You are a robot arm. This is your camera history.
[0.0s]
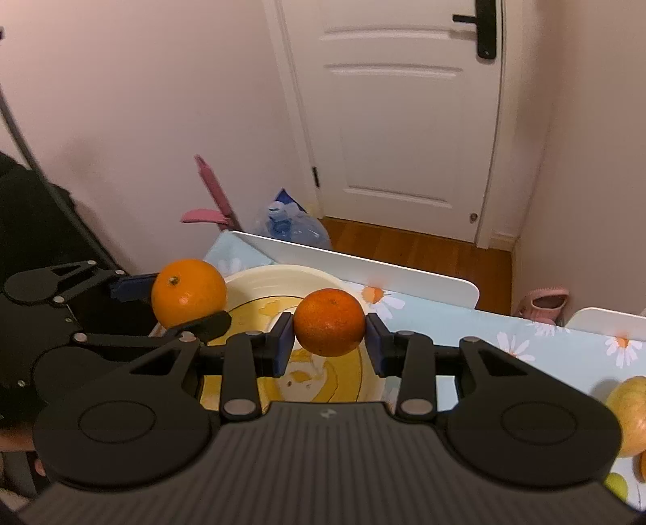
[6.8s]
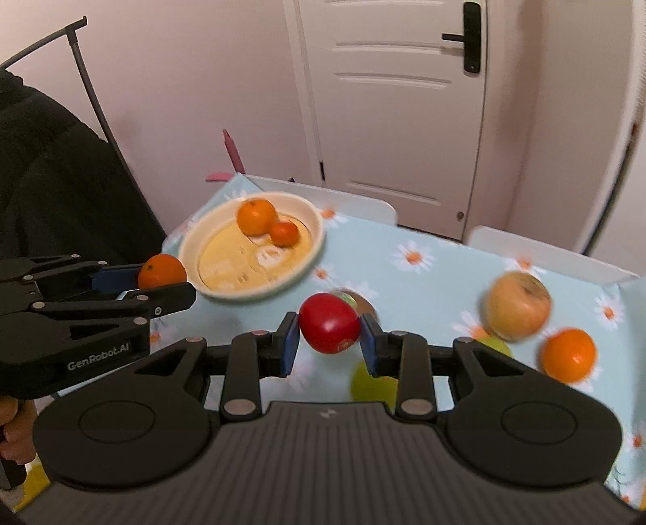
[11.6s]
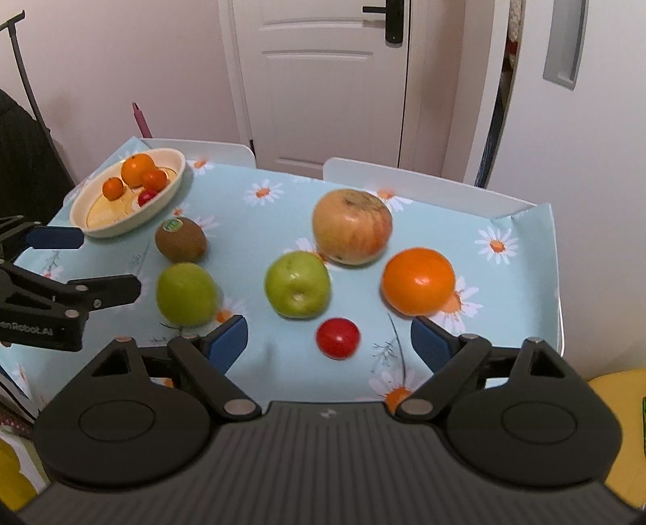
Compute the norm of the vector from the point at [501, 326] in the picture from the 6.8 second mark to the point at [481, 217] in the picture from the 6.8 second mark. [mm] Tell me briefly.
1175mm
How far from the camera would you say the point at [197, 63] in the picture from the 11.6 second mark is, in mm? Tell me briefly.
1014mm or so.
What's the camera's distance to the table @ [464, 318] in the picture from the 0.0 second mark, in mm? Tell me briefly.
257mm, roughly.
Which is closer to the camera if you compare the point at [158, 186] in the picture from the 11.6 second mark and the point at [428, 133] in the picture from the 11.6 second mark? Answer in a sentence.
The point at [158, 186] in the picture from the 11.6 second mark is closer.
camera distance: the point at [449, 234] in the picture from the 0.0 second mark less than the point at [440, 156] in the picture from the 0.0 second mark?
no
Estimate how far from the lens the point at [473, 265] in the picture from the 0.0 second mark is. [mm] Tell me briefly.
Maybe 1217mm.
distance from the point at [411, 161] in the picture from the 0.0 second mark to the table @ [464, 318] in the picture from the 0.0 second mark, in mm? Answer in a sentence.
They're about 981mm apart.
